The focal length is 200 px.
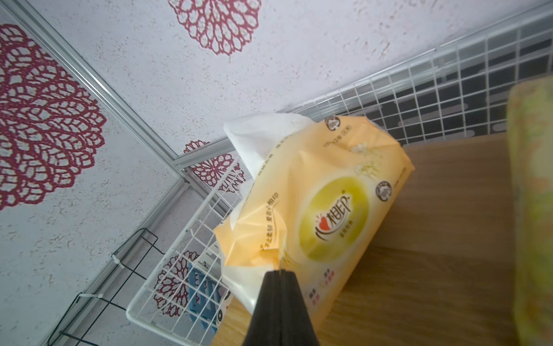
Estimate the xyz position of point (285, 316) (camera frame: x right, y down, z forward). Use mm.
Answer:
(3, 44, 68)

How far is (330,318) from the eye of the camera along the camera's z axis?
0.128 metres

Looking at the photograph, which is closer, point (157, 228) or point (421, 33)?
point (421, 33)

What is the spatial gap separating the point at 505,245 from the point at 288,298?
0.116 m

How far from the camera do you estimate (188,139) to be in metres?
0.583

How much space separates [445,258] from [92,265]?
0.672 meters

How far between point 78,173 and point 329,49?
2.013ft

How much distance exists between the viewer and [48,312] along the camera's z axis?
431 millimetres

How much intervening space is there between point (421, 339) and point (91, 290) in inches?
24.97

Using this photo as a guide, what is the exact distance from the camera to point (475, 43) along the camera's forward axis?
0.240 metres

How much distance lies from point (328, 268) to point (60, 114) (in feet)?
2.235

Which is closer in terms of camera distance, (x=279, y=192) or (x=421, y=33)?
(x=279, y=192)

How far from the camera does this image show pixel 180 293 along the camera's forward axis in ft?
2.109

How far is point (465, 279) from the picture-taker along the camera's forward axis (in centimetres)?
10.3

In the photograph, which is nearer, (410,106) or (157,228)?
(410,106)

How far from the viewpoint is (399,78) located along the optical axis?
283 mm

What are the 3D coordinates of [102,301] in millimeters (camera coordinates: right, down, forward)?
(-398, 273, 476)

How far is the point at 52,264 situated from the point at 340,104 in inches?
26.03

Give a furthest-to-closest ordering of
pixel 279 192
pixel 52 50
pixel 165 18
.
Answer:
pixel 52 50 > pixel 165 18 > pixel 279 192

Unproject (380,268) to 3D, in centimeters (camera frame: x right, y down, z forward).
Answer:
(6.6, 5.6, 12.9)

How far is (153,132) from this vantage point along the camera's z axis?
61.4 centimetres

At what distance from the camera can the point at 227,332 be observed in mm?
159

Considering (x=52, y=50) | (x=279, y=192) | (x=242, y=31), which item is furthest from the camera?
(x=52, y=50)
